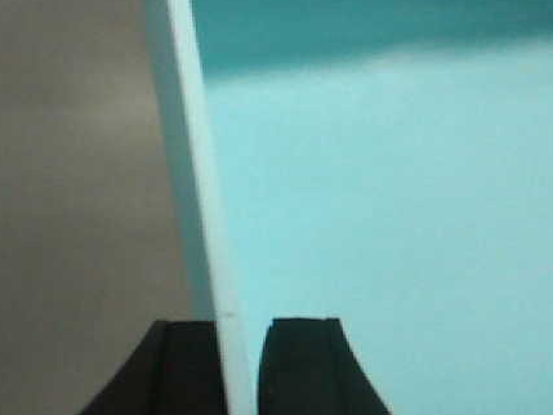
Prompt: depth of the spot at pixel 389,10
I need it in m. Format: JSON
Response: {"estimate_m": 0.232}

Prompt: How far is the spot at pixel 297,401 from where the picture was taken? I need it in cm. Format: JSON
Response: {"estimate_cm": 8.7}

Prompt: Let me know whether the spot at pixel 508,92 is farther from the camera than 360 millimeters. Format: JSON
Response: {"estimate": false}

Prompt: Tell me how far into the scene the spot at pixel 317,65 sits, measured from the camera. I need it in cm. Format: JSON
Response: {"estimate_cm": 22.2}

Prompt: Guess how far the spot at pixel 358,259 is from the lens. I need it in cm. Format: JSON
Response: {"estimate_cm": 21.2}

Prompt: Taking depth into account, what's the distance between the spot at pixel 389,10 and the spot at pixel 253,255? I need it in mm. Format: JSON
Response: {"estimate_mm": 101}

